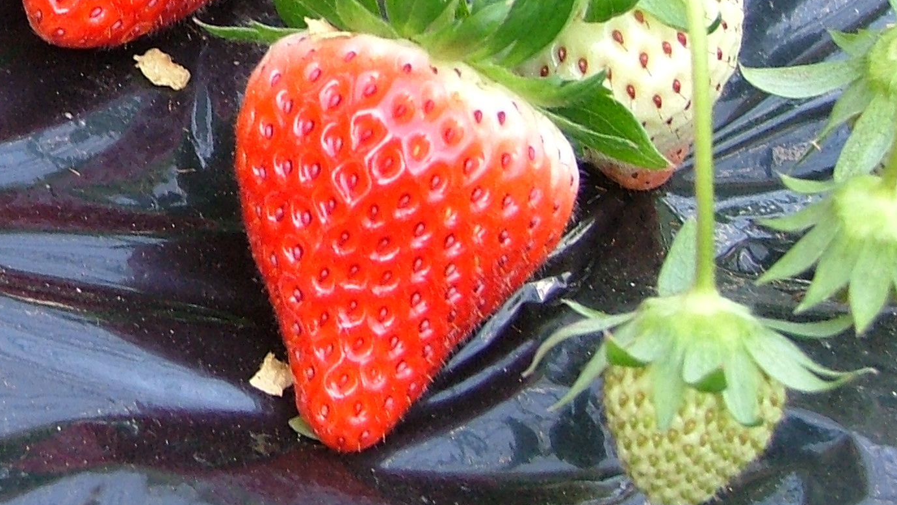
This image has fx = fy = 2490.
**Question:** How broad is the unripe white strawberry seen at column 648, row 74? Measure in inches. A rough figure will do. Reply in plain English.
**Answer:** 1 inch

**Question:** How much distance separates the camera from the yellow-green young fruit seen at column 684, row 439? Measure in inches. A rough figure will do. Reply in plain English.
**Answer:** About 9 inches.

